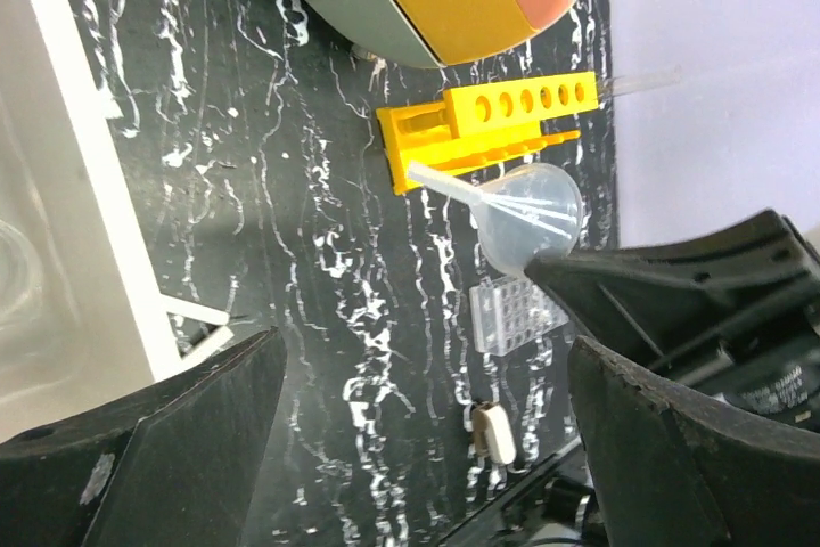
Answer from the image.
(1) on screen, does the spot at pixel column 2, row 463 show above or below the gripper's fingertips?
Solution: The spot at pixel column 2, row 463 appears below the gripper's fingertips in the picture.
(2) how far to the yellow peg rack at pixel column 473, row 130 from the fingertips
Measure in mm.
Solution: About 291 mm from the yellow peg rack at pixel column 473, row 130.
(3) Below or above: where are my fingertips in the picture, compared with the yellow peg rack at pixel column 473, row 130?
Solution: In the picture, the fingertips are below the yellow peg rack at pixel column 473, row 130.
